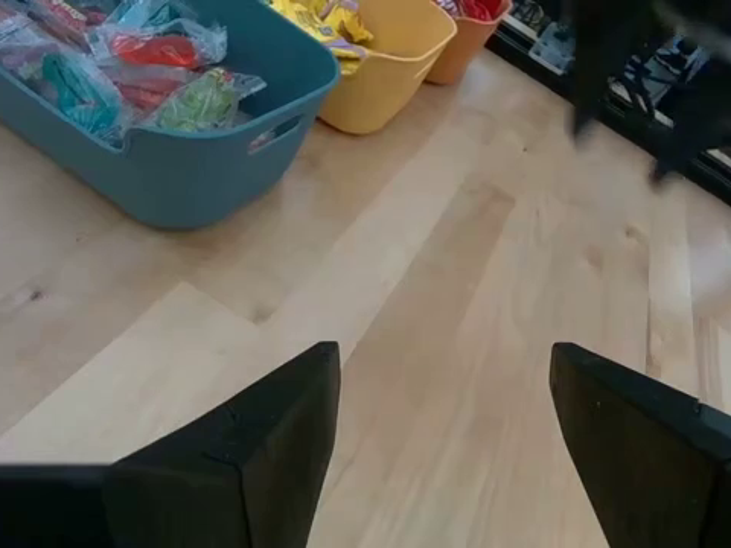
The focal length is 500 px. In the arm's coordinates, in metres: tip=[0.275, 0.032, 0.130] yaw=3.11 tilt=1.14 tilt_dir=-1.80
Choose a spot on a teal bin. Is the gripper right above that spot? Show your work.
Teal bin: at (180, 177)
Going straight down, the gripper lands at: (300, 538)
Error right in the picture ≈ -0.091 m
Error up in the picture ≈ 0.132 m
Picture right, in the arm's axes = (cos(yaw), sin(yaw)) = (cos(3.11), sin(3.11)) = (-1.000, 0.032)
Picture up, in the arm's axes = (-sin(yaw), cos(yaw)) = (-0.032, -1.000)
Move = error right × picture right + error up × picture up = -0.091 × (-1.000, 0.032) + 0.132 × (-0.032, -1.000) = (0.087, -0.135) m
Target = tip + move = (0.275, 0.032) + (0.087, -0.135) = (0.362, -0.103) m
Length of the move = √(0.087² + (-0.135)²) = 0.161 m
Lined up (within 0.02 m)? 0.161 ≥ 0.02, so no
